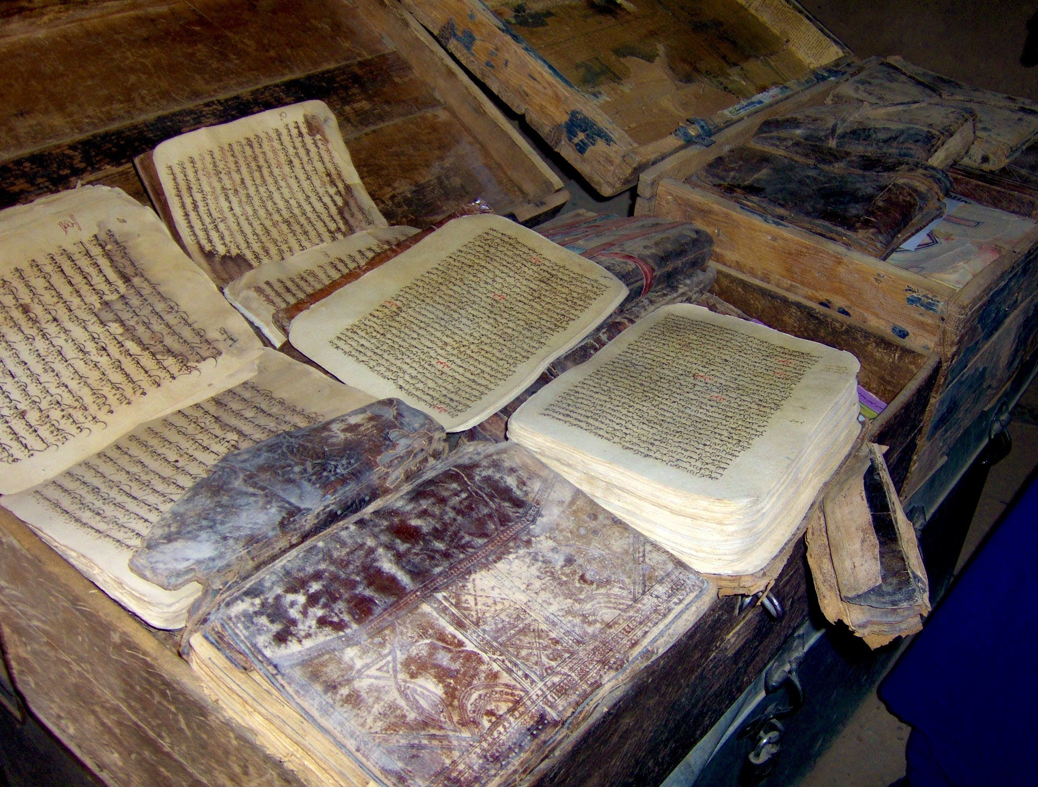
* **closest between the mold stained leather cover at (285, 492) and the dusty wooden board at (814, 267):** the mold stained leather cover
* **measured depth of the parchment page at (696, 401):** 670 mm
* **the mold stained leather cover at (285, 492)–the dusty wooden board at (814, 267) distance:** 486 mm
